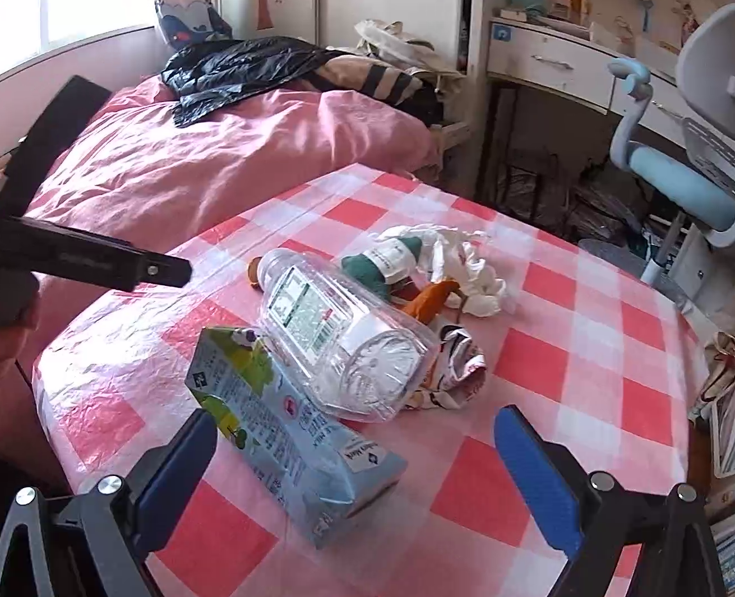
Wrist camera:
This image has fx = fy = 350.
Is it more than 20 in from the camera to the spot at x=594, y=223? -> yes
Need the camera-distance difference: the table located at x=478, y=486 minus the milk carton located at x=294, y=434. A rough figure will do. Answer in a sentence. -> Seen from the camera, the table located at x=478, y=486 lies further off than the milk carton located at x=294, y=434 by about 1 in.
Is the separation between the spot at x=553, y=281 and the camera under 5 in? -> no
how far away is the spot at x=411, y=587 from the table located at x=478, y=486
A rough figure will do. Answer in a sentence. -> The table located at x=478, y=486 and the spot at x=411, y=587 sit about 3 in from each other.
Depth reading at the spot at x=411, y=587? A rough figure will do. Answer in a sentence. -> The range from the camera to the spot at x=411, y=587 is 5 in.
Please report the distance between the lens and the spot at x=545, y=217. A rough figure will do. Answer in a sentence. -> Seen from the camera, the spot at x=545, y=217 lies at a depth of 49 in.
